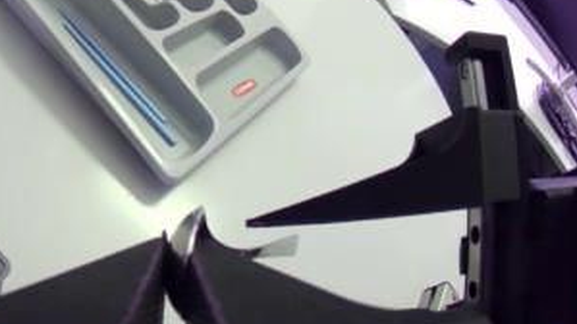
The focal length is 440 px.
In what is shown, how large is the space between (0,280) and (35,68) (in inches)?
10.31

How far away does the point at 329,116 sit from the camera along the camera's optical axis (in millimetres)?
579

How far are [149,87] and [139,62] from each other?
0.028 meters

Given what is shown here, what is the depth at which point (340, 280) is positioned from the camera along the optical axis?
1.507 feet

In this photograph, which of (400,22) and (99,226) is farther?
(400,22)

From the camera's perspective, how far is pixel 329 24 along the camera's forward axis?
705mm

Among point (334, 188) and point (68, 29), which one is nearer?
point (68, 29)

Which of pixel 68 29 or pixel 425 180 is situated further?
pixel 68 29

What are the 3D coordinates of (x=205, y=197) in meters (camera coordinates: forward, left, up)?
(0.409, 0.078, -0.034)

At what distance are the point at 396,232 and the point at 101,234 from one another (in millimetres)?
367

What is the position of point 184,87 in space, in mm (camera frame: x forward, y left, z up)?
(408, 99, 72)

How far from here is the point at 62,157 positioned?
340 mm

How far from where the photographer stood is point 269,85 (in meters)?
0.533

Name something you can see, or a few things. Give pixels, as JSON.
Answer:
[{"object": "grey drawer organizer", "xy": [136, 10]}]

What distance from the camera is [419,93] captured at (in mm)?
773

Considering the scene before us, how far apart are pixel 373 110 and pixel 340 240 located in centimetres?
23.8

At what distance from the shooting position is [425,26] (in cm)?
97.7

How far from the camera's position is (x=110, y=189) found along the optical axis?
0.355 meters
